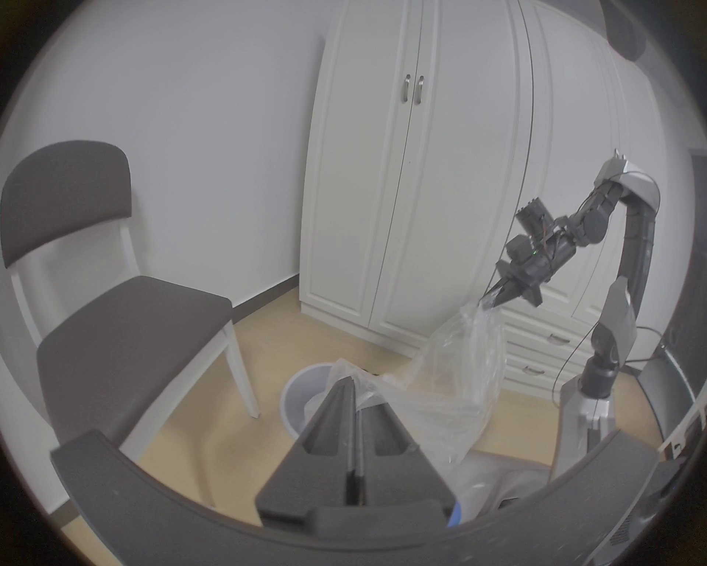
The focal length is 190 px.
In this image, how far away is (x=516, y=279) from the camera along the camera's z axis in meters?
0.253

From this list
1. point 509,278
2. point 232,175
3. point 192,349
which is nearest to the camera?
point 192,349

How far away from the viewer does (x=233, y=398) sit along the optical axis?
1.742ft

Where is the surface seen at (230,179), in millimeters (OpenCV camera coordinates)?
(-487, -414, 620)

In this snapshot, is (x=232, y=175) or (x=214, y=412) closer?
(x=214, y=412)

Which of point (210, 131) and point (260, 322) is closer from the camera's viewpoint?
point (210, 131)

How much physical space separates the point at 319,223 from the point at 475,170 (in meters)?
0.616

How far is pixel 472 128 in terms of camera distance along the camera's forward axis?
428mm

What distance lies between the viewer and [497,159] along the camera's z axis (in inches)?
17.08

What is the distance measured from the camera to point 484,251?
555 mm

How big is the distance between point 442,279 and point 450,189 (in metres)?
0.309

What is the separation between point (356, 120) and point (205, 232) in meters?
0.704

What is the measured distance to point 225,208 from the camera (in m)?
0.651

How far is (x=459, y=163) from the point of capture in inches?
19.38

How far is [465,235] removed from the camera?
0.567 metres

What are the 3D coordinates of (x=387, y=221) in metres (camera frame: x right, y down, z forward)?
(0.123, -0.221, 0.664)

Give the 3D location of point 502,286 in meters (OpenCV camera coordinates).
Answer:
(0.252, 0.005, 0.270)

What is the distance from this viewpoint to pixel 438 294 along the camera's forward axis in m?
0.680

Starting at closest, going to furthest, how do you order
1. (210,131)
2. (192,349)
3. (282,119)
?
(192,349) → (210,131) → (282,119)

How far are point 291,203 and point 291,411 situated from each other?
0.977 metres

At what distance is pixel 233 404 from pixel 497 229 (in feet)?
3.441

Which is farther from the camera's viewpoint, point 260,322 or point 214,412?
point 260,322

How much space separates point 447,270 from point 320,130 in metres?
0.727
